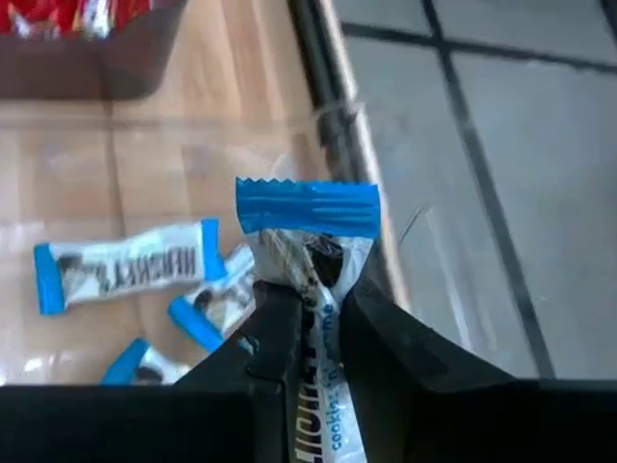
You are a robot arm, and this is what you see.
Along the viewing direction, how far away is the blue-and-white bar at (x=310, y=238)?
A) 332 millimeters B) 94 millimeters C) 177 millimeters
B)
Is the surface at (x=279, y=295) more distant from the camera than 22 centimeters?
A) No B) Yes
A)
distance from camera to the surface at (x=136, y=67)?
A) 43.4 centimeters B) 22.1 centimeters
B)
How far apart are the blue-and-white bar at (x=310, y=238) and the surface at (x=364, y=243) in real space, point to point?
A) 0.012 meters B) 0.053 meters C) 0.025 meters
A)
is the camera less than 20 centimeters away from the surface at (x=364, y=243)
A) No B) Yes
B)
